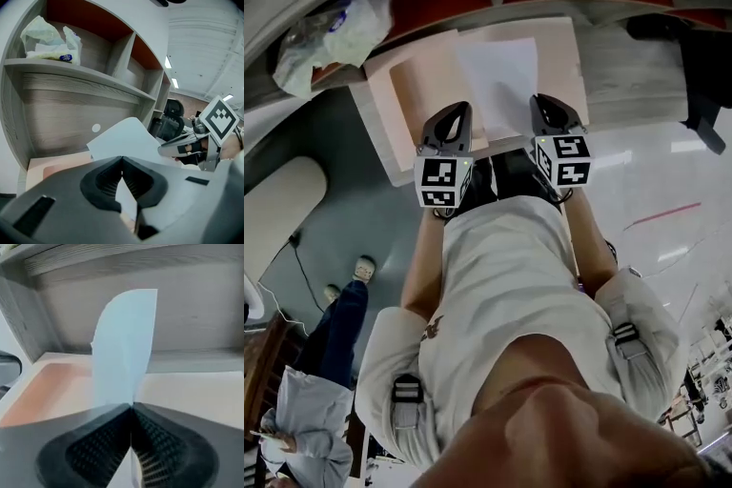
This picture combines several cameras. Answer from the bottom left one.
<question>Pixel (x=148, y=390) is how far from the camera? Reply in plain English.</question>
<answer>The distance from the camera to pixel (x=148, y=390) comes out to 33.9cm.</answer>
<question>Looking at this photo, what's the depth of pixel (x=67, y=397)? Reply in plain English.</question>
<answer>As far as I can tell, pixel (x=67, y=397) is 37.9cm from the camera.</answer>
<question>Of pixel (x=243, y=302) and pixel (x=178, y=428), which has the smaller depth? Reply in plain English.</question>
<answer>Of pixel (x=243, y=302) and pixel (x=178, y=428), the lower depth value goes to pixel (x=178, y=428).</answer>
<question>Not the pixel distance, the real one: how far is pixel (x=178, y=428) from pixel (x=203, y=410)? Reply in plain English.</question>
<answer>Pixel (x=203, y=410) lies at a distance from pixel (x=178, y=428) of about 23.7cm.</answer>
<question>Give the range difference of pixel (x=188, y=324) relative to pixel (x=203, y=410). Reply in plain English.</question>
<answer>Relative to the camera, pixel (x=188, y=324) is deeper than pixel (x=203, y=410) by 8.0cm.</answer>
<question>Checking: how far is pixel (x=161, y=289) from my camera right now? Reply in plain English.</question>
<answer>The distance between the lens and pixel (x=161, y=289) is 30.4cm.</answer>
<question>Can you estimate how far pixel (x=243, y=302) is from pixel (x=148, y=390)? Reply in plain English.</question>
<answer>The Euclidean distance from pixel (x=148, y=390) to pixel (x=243, y=302) measures 30.7cm.</answer>
